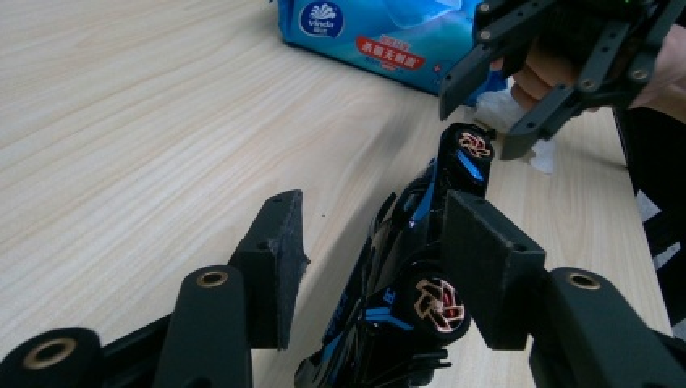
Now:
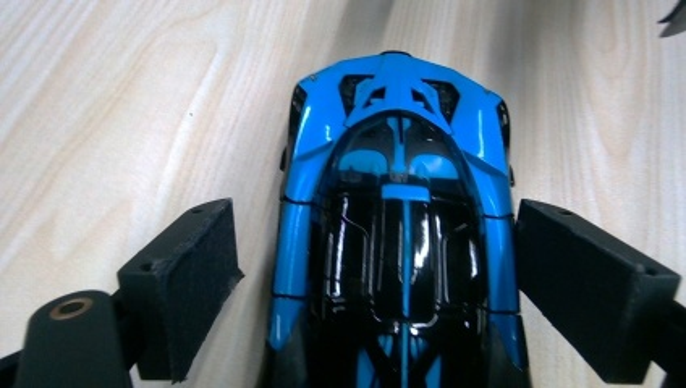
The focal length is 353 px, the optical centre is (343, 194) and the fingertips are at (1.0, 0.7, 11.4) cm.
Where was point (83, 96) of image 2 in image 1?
[286, 135]
